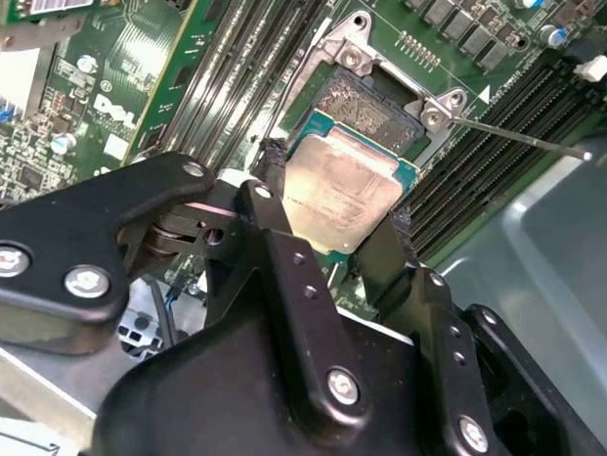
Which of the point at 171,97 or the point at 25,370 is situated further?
the point at 171,97

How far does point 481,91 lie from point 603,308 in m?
0.101

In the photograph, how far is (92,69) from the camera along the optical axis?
17.5 cm

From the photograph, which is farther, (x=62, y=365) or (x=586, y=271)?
(x=586, y=271)

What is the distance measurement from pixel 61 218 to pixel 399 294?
0.313ft

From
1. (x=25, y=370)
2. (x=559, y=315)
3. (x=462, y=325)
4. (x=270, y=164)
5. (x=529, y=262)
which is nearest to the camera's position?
(x=25, y=370)

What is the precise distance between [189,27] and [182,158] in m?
0.063

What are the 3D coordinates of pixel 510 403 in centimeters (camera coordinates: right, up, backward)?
(5.1, -4.3, -9.5)

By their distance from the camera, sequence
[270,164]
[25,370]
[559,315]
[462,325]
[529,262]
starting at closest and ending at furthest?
[25,370] < [462,325] < [270,164] < [559,315] < [529,262]

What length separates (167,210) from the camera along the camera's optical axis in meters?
0.093

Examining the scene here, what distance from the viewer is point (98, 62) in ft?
0.573

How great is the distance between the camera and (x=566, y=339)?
148 millimetres

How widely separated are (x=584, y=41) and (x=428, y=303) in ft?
0.414

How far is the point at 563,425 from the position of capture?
0.275 ft

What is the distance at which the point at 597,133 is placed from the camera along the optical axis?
0.181 metres

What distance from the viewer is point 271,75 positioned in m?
0.173

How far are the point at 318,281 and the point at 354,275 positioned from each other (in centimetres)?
13.7

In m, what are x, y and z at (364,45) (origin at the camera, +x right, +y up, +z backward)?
(0.026, 0.077, -0.164)

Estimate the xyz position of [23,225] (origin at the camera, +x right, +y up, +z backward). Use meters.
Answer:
(-0.046, 0.000, -0.063)

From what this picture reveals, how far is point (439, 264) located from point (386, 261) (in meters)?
0.105

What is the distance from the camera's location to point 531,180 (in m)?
0.198

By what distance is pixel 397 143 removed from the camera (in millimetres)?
188

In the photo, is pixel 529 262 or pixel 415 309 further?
pixel 529 262
